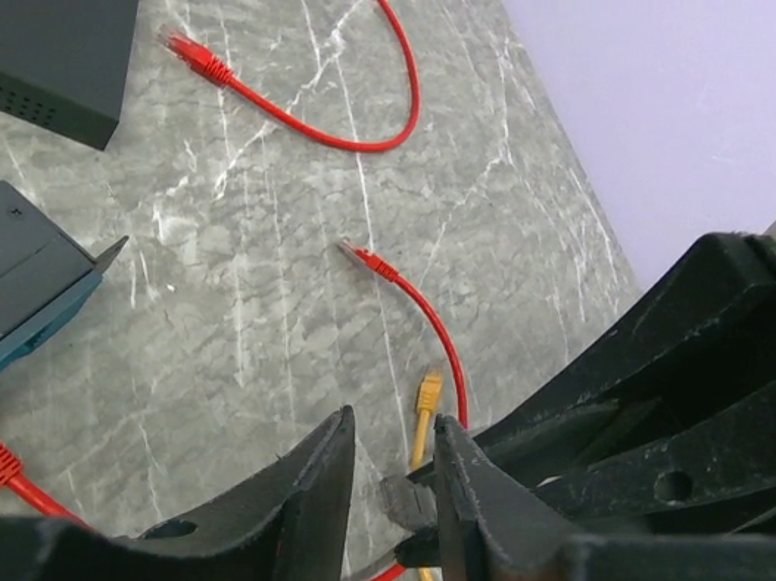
Operator: To put the red plug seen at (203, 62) at the image centre by sliding the object itself, should it move left or right?
1. right
2. left
Robot: 1
Operator: If the image were mistakenly rotated 180 degrees, which side of centre would the red plug land on, right or left?
1. right
2. left
Robot: 1
Operator: Where would the small black box seen at (46, 62) land, top or bottom, once the image is given a quarter-turn counterclockwise?
1. top
2. bottom
Robot: 2
